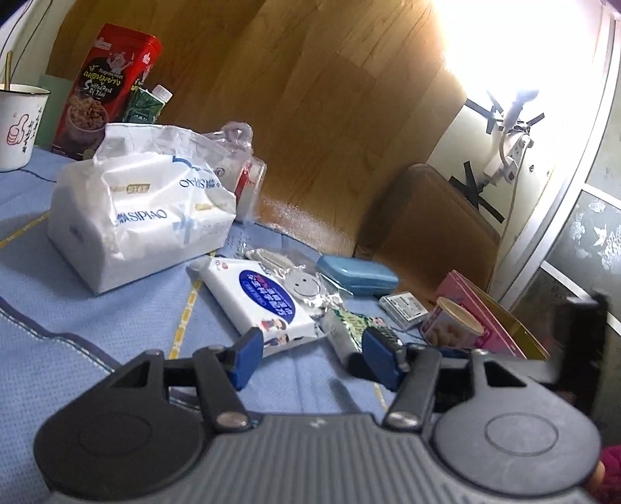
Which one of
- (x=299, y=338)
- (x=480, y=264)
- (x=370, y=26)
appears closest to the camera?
(x=299, y=338)

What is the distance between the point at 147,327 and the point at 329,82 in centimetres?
43.8

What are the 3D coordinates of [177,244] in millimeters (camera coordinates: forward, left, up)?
(191, 101, 16)

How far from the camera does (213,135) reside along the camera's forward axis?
0.359 meters

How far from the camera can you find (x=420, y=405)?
0.211 feet

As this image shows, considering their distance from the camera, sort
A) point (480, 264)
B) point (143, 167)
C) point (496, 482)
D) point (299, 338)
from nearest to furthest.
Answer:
point (496, 482) < point (143, 167) < point (299, 338) < point (480, 264)

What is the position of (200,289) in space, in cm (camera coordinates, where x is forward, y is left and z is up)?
(20.6, 8.9, -1.8)

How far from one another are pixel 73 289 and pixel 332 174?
17.04 inches

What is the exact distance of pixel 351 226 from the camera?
534mm

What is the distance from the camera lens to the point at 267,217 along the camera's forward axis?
454 millimetres

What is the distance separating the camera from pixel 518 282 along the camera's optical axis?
670 mm

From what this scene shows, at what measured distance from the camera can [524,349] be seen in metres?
0.540

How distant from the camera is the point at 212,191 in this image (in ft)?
0.791

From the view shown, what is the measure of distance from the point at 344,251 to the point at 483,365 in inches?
17.39

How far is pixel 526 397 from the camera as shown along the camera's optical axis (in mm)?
58

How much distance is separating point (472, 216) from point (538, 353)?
1.174 ft

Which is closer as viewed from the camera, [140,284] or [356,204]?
[140,284]

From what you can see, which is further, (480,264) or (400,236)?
(480,264)

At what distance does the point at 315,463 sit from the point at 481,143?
2.160ft

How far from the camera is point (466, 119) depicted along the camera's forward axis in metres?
0.480

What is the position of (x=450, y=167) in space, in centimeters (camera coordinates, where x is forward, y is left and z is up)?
(52.8, -27.5, 20.4)

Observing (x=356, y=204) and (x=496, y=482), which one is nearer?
(x=496, y=482)

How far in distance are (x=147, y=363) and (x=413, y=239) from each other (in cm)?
52.3
